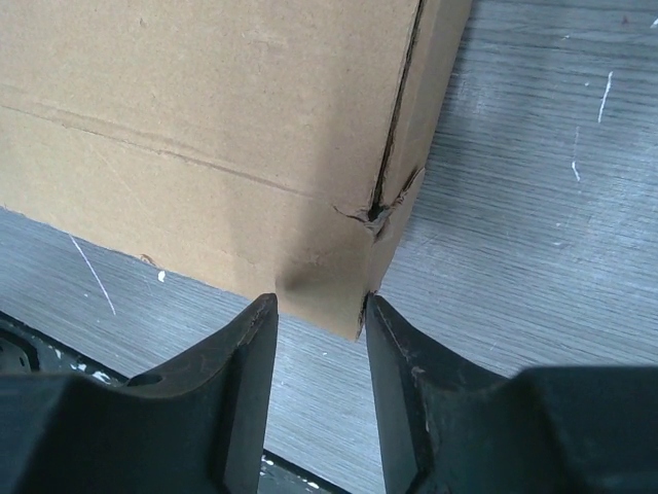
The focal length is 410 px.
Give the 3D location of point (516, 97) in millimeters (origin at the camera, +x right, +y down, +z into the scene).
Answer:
(74, -59, 153)

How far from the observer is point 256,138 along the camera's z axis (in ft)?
0.42

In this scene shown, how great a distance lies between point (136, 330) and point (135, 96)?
21.6cm

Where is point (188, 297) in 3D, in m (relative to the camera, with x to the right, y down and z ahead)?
(-0.090, 0.031, 0.269)

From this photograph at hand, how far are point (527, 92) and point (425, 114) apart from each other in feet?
0.16

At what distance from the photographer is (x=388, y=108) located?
4.31 inches

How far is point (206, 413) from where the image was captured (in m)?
0.06

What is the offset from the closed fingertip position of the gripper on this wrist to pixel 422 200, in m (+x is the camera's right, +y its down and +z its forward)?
(0.047, -0.041, 0.033)

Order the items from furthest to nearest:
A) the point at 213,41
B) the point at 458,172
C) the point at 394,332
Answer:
the point at 458,172 > the point at 213,41 > the point at 394,332

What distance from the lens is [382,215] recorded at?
12.8 cm

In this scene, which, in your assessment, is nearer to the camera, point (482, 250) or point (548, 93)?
point (548, 93)

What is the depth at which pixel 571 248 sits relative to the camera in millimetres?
164

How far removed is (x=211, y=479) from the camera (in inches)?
2.86

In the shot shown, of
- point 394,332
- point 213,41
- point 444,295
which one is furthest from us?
point 444,295

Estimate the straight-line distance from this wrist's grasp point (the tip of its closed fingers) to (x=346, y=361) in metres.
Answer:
0.10

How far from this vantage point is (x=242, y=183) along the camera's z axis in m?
0.14

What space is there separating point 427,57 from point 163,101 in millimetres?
87

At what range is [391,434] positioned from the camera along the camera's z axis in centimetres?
9.0

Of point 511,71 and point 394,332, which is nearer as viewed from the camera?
point 394,332

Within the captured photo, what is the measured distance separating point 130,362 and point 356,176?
0.943ft

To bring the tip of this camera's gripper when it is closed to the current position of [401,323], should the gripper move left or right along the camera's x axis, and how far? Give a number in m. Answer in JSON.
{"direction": "right", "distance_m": 0.023}

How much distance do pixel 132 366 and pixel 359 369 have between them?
20.2 cm

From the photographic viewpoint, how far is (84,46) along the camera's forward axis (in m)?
0.14

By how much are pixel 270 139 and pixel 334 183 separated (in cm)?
2.5

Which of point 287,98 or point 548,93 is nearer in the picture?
point 287,98

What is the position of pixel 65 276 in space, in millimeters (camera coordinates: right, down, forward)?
(-206, 20, 320)

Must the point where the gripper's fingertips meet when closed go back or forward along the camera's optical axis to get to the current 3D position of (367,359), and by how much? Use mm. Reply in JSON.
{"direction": "forward", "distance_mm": 77}
